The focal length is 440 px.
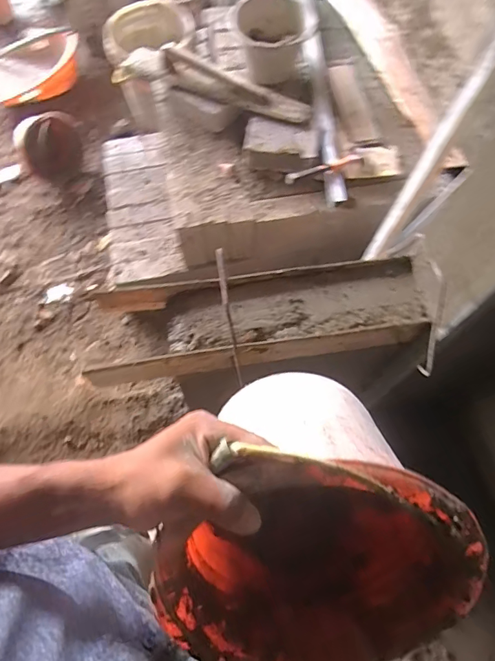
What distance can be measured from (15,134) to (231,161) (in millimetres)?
1016

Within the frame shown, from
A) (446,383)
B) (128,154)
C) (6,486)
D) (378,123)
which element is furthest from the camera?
(128,154)

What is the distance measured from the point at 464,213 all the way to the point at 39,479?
2.137 feet

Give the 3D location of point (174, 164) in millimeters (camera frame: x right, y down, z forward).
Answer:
(-215, -490, 1302)

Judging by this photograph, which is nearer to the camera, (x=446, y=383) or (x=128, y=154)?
(x=446, y=383)

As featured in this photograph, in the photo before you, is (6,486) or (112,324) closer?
(6,486)

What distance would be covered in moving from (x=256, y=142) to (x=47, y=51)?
1340 mm

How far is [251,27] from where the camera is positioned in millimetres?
1390

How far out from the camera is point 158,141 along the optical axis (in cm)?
155.7

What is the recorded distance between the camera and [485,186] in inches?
23.81

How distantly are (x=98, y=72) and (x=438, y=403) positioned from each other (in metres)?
2.06

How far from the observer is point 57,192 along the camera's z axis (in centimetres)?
174.4

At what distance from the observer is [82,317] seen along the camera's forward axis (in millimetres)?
1502

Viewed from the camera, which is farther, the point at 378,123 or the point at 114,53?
the point at 114,53

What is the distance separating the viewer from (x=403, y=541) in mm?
467

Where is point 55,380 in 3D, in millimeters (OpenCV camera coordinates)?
(-616, 160, 1412)

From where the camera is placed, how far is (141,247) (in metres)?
1.42

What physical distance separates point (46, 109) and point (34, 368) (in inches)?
39.22

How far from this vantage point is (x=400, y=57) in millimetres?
1487

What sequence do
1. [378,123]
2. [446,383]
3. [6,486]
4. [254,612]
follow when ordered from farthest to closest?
1. [378,123]
2. [446,383]
3. [254,612]
4. [6,486]

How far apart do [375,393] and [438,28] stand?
3.626 feet

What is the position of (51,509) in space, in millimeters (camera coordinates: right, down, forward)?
(-141, 129, 317)

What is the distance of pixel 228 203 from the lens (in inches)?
48.69
